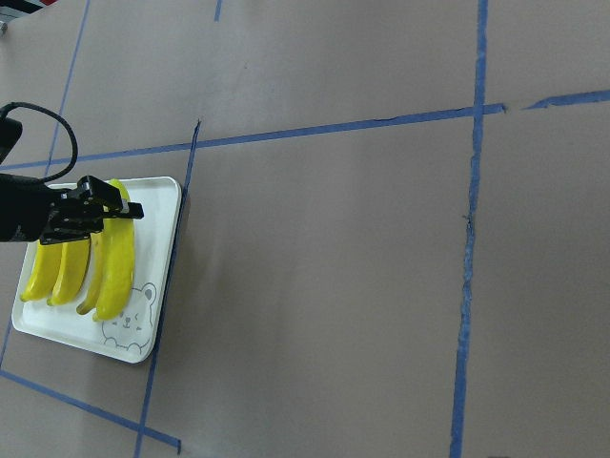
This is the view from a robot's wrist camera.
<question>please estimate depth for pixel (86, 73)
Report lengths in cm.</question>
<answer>Maybe 86.5 cm.</answer>
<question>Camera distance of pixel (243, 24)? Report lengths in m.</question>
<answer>Depth: 0.652 m.</answer>
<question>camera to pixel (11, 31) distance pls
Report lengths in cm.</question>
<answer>It's 111.5 cm away.</answer>
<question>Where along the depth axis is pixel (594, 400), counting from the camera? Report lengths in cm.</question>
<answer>It's about 33.9 cm away.</answer>
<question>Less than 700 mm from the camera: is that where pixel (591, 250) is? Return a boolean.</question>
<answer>true</answer>
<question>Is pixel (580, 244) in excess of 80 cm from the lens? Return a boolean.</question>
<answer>false</answer>
